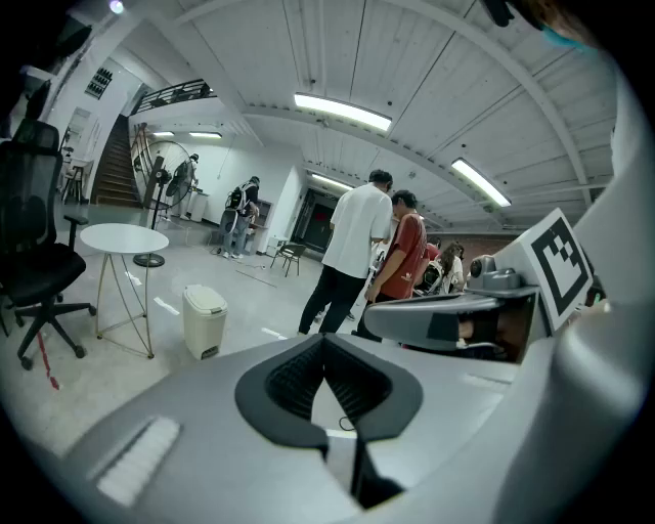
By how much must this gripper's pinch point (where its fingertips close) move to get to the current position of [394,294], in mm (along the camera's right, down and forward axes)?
(461, 168, 865)

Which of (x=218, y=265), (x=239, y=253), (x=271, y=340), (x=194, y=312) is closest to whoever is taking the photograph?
(x=194, y=312)

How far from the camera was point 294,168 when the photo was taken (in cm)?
347.0

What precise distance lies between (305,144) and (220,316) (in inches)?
149.28

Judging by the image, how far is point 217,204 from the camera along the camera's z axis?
337.3cm

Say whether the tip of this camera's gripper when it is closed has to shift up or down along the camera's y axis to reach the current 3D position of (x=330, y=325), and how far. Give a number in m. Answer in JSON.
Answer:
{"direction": "down", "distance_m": 0.448}

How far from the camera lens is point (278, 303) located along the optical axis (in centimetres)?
185.8

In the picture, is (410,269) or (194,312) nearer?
(194,312)

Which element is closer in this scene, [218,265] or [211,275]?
[211,275]

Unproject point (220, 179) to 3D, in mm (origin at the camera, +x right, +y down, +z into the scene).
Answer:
(-2705, -2129, 3284)

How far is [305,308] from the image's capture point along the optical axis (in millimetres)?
1301

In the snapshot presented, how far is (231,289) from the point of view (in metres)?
1.703

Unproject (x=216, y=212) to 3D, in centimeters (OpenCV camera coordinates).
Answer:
(-279.0, -126.8, 340.3)

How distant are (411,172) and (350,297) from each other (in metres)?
3.086

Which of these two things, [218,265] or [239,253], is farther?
[239,253]

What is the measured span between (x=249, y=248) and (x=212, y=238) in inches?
33.19

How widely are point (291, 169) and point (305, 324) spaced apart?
3509 mm

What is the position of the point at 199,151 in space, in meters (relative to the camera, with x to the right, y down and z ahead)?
(-3.563, -3.110, 3.085)

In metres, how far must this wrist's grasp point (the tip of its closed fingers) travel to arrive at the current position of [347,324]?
2.005

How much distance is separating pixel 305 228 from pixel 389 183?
13.330 feet

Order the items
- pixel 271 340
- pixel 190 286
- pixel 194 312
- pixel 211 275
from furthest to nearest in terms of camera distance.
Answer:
pixel 211 275 > pixel 271 340 > pixel 190 286 > pixel 194 312

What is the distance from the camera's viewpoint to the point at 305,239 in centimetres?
503.6

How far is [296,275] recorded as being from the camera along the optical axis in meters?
3.170

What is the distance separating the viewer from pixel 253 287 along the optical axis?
6.527 ft

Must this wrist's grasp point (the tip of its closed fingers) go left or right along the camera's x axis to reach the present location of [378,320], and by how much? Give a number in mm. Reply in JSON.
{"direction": "right", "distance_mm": 34}

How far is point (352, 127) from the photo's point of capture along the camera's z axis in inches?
78.84

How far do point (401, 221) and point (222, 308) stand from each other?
1204 millimetres
